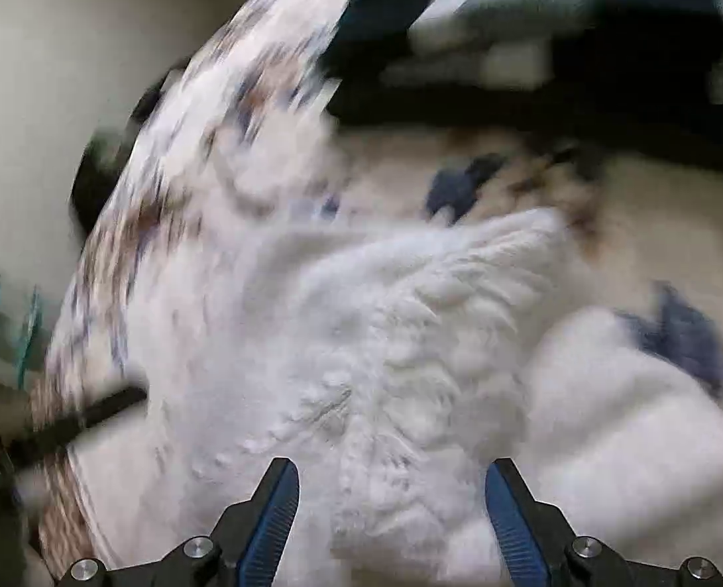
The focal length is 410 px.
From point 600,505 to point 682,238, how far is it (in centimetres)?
12.3

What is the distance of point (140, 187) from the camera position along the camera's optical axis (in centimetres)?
54.7

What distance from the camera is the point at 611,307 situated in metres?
0.147

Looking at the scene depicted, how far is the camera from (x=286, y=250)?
0.798ft

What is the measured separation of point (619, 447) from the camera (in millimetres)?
107

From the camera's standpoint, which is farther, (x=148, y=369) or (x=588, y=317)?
(x=148, y=369)

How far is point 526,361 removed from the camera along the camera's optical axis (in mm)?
136

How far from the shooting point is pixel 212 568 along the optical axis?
6.9 centimetres

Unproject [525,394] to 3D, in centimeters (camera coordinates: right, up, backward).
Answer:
(5.7, -3.4, -13.2)

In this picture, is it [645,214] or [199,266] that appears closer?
[645,214]

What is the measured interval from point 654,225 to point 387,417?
0.146 m

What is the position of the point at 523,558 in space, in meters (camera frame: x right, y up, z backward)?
(0.037, -0.060, -0.075)

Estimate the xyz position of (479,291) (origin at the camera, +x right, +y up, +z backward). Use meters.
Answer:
(0.041, 0.001, -0.139)

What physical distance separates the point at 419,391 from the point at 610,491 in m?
0.073

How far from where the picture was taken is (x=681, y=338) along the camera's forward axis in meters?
0.130

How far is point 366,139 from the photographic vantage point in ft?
0.922

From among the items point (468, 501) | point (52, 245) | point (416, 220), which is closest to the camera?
point (468, 501)

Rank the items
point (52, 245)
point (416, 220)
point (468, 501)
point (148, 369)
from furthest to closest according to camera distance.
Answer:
point (52, 245), point (148, 369), point (416, 220), point (468, 501)

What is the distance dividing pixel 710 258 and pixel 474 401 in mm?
128

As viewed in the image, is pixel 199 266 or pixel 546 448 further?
pixel 199 266

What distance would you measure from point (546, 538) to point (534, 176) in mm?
172

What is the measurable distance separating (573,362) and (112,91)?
1983mm

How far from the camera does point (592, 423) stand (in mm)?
116
